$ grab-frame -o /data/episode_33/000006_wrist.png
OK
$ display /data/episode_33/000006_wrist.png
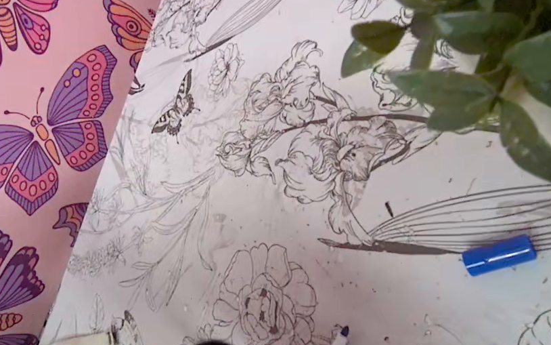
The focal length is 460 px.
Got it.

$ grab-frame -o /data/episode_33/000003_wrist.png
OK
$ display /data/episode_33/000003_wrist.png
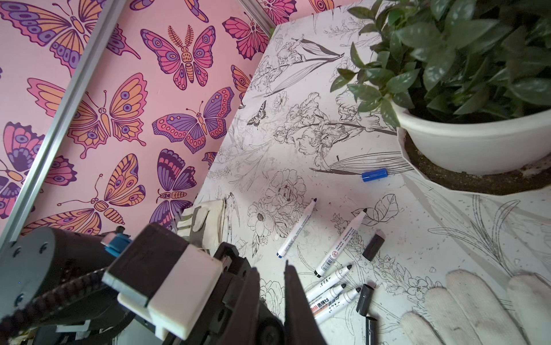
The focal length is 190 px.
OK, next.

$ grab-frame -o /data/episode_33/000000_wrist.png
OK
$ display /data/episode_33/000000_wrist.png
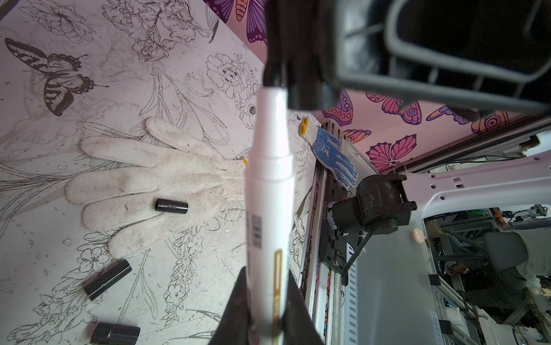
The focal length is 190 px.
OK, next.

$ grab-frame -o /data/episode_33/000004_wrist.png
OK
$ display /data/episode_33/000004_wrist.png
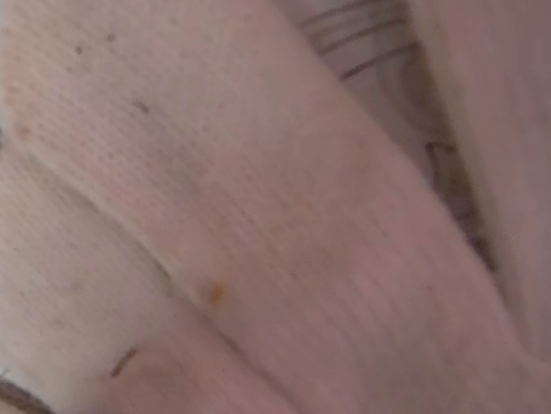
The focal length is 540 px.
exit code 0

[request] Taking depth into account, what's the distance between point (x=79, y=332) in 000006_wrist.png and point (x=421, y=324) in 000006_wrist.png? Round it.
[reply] About 0.43 m.
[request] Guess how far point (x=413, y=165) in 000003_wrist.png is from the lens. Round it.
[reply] Close to 0.26 m.
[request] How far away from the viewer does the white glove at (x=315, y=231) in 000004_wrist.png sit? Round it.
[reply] 0.08 m, roughly.
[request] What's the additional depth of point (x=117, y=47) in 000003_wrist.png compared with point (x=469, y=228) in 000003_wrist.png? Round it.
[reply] Something like 0.29 m.
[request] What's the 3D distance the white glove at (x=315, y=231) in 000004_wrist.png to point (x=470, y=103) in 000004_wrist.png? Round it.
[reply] They're about 0.02 m apart.
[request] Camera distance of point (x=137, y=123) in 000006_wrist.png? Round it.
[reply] 0.59 m.
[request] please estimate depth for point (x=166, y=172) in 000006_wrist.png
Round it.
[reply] 0.52 m from the camera.
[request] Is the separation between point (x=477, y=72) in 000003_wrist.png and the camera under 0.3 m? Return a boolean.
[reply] True
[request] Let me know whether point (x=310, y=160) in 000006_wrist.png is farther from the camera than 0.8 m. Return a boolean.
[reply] False
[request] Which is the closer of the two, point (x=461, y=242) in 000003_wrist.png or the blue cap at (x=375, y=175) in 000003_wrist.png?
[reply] Point (x=461, y=242) in 000003_wrist.png sits closer.
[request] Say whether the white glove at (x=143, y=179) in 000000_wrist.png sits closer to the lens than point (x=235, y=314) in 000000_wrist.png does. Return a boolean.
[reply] False
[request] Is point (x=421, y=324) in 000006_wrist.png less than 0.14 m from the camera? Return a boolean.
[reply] False
